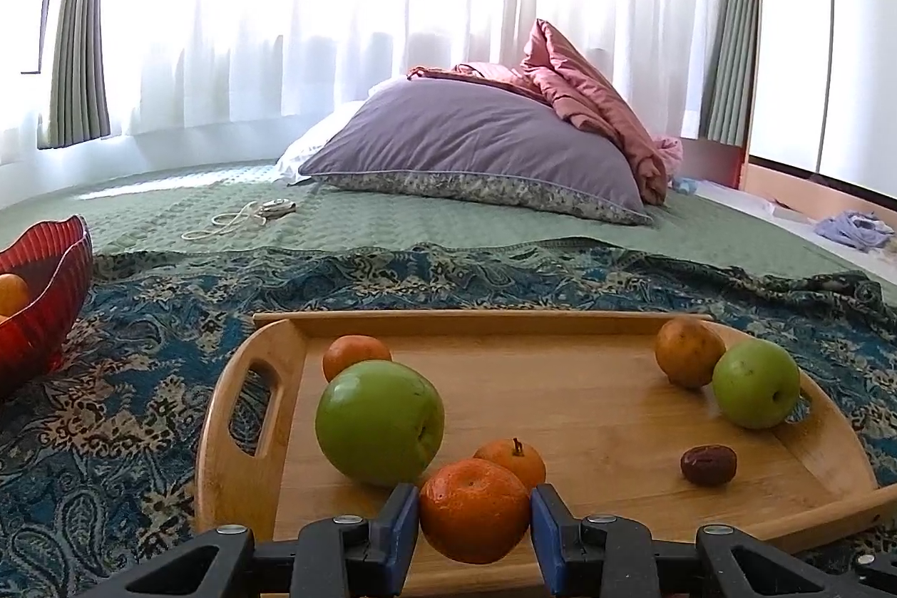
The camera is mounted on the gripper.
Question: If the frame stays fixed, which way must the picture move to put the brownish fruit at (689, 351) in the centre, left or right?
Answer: Left

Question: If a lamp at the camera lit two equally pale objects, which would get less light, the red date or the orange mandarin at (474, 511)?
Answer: The red date

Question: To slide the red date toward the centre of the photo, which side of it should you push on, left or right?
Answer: Right

